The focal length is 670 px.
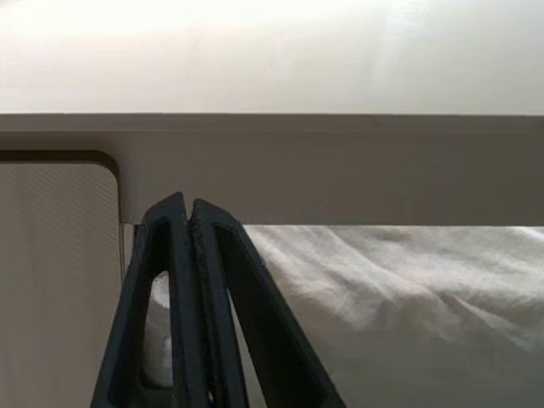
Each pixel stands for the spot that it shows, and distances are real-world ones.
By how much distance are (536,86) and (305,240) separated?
0.349m

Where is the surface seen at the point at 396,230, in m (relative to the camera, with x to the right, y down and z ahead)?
(0.140, 0.032, 0.833)

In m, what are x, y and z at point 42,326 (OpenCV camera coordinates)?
(-0.196, 0.105, 0.548)

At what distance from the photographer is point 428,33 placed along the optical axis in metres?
0.571

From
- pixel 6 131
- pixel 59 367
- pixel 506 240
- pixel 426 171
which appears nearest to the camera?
pixel 6 131

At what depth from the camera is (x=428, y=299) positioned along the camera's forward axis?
0.807m

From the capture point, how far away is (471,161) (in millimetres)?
505

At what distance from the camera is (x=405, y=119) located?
0.473 metres

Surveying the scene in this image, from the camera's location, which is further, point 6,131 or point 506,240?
point 506,240

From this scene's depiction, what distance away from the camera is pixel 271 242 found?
2.564ft

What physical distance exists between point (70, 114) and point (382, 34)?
262mm

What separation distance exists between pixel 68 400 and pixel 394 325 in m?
0.381

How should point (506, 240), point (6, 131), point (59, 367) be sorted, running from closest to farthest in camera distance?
point (6, 131)
point (59, 367)
point (506, 240)

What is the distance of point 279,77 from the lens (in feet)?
1.619

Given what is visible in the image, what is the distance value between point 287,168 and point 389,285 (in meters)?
0.361

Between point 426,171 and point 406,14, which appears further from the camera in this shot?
point 406,14

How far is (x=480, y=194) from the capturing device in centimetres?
52.7

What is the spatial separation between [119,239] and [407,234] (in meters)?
0.436

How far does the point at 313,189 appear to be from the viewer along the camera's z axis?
0.504m

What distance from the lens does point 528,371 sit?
2.737 feet

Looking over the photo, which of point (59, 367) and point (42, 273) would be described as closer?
point (42, 273)

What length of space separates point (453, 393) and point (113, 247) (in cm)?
50.6

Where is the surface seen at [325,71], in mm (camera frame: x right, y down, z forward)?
(35, -94, 505)
